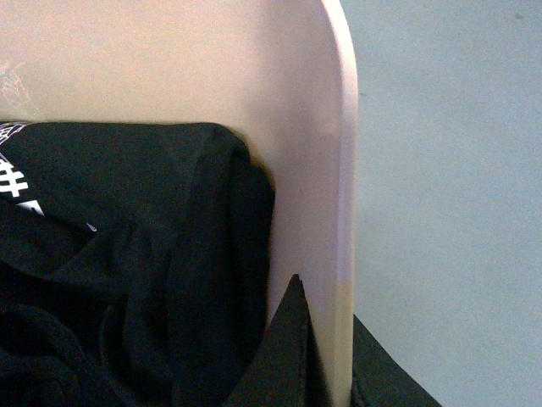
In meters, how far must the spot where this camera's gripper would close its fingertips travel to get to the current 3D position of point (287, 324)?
0.026

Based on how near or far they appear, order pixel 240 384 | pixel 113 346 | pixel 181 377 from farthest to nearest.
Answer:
pixel 113 346 → pixel 181 377 → pixel 240 384

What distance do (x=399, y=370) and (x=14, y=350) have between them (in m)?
0.228

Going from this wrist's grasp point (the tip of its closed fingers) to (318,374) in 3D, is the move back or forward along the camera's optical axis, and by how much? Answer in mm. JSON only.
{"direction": "back", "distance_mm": 26}

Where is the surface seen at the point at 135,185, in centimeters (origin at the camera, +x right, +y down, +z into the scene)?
(-7.8, -1.3, 19.5)

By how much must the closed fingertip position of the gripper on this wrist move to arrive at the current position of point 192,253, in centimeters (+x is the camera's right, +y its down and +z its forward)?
(-4.6, -0.1, 6.2)

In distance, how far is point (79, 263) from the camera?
0.200 meters

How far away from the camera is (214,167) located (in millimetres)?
176

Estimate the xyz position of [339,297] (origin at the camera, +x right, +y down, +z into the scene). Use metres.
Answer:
(0.014, 0.018, 0.068)

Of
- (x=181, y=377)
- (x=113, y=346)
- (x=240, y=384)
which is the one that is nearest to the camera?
(x=240, y=384)

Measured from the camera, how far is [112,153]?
19.9 cm

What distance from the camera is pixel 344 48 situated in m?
0.070

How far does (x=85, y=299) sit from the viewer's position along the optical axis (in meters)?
0.209

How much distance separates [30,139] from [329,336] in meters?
0.223

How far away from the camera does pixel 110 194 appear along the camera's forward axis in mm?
199

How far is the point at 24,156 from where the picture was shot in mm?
209

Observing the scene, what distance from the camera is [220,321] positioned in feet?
0.492

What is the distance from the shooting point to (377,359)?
6.6 centimetres

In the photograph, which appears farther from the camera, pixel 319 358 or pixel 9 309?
pixel 9 309

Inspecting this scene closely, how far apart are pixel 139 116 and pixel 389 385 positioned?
0.194 meters

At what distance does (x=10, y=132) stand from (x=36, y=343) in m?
0.131

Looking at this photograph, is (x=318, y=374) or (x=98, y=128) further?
(x=98, y=128)

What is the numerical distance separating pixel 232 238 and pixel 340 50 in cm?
11.4

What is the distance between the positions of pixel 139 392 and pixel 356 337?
0.148m

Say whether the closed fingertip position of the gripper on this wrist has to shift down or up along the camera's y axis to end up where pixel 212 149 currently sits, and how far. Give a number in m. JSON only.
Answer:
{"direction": "up", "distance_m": 0.054}

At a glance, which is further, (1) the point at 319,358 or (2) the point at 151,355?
(2) the point at 151,355

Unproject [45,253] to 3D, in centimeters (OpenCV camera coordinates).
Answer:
(-14.3, 2.9, 21.1)
